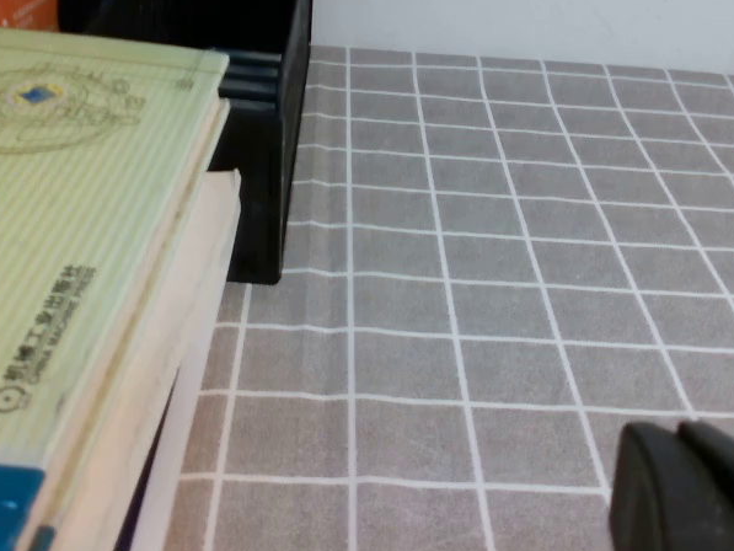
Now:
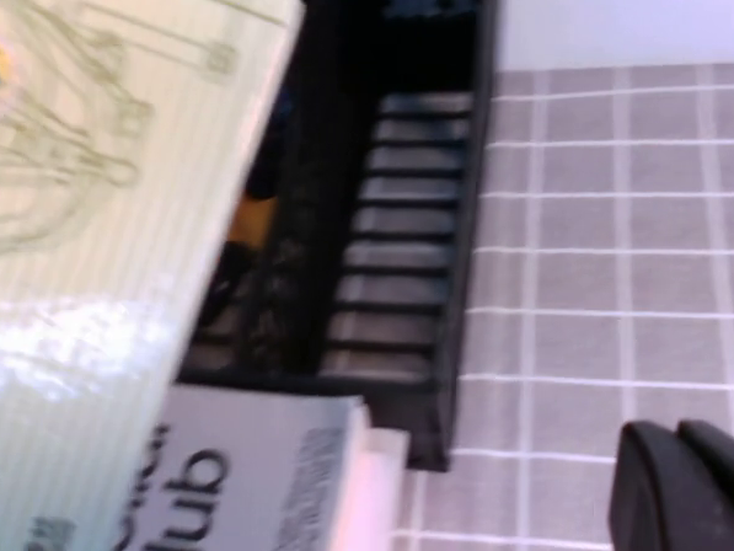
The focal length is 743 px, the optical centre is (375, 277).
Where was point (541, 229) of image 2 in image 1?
[355, 138]
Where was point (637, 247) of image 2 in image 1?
[435, 154]
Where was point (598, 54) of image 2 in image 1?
[394, 40]
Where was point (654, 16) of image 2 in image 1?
[439, 7]
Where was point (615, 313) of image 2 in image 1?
[424, 191]
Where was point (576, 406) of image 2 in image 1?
[394, 244]
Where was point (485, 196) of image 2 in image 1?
[303, 115]
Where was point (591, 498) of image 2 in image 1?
[413, 302]
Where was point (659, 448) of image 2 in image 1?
on the gripper
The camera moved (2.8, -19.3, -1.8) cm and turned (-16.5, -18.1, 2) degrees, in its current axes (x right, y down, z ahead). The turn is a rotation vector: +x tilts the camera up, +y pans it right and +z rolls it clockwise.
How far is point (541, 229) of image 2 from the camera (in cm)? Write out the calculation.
In image 1: (355, 138)
Lens distortion: small
Without the rotation = (355, 138) rotated by (16.5, 18.1, -2) degrees = (599, -121)
Disparity in y = -121 - 229 = -350 px
Pixels from centre = -121 - 277 = -398 px
Depth = (focal length * move down - pixels from centre * move ahead) / disparity = (743 * (-19.3) - (-398) * (-1.8)) / (-350) = (-14339.9 - 716.4) / (-350) = -15056.3 / (-350) = 43.0 cm
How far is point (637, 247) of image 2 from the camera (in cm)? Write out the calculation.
In image 1: (435, 154)
Lens distortion: small
Without the rotation = (435, 154) rotated by (16.5, 18.1, -2) degrees = (698, -115)
Disparity in y = -115 - 247 = -362 px
Pixels from centre = -115 - 277 = -392 px
Depth = (focal length * move down - pixels from centre * move ahead) / disparity = (743 * (-19.3) - (-392) * (-1.8)) / (-362) = (-14339.9 - 705.6) / (-362) = -15045.5 / (-362) = 41.6 cm
